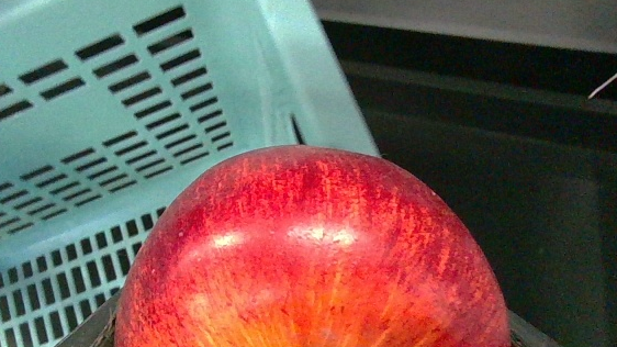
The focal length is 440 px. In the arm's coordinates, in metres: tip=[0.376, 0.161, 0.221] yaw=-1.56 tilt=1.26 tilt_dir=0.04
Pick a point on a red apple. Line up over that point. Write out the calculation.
Red apple: pixel (313, 313)
Going straight down, the gripper lands at: (300, 304)
Offset right in the image ≈ 0.002 m
Offset up in the image ≈ -0.021 m
Image right, in the arm's axes = (cos(yaw), sin(yaw)) = (cos(-1.56), sin(-1.56)) = (0.011, -1.000)
Image up, in the arm's axes = (-sin(yaw), cos(yaw)) = (1.000, 0.011)
Move = offset right × image right + offset up × image up = 0.002 × (0.011, -1.000) + (-0.021) × (1.000, 0.011) = (-0.021, -0.002) m
New position = tip + move = (0.376, 0.161) + (-0.021, -0.002) = (0.355, 0.159) m
Length of the move = √((-0.021)² + (-0.002)²) = 0.021 m
Lined up before moving (within 0.02 m)? 0.021 ≥ 0.02, so no
